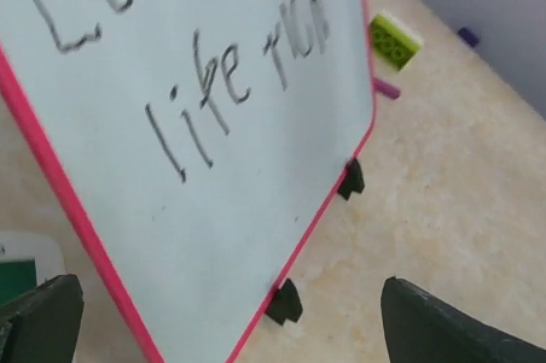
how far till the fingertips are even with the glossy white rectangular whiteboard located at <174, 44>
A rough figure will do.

14cm.

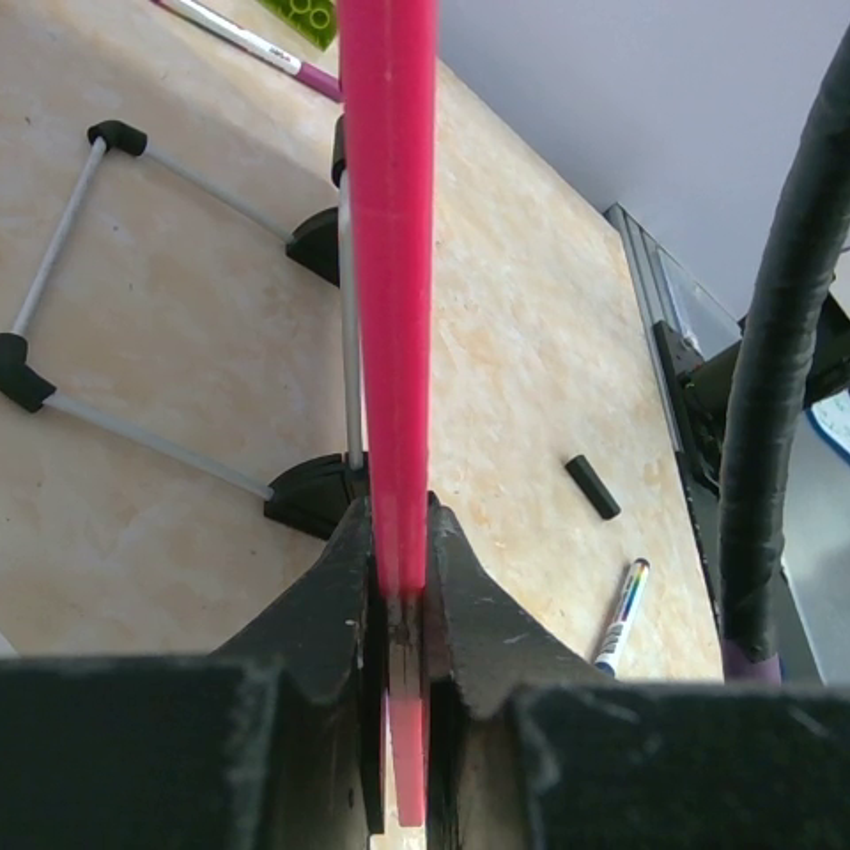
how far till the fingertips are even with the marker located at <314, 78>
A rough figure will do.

40cm.

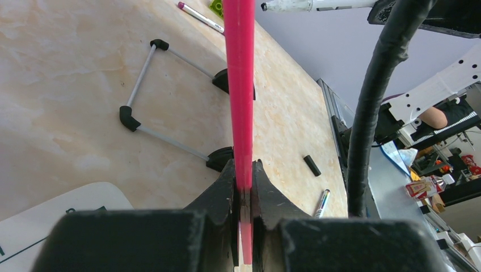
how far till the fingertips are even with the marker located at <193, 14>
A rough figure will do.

38cm.

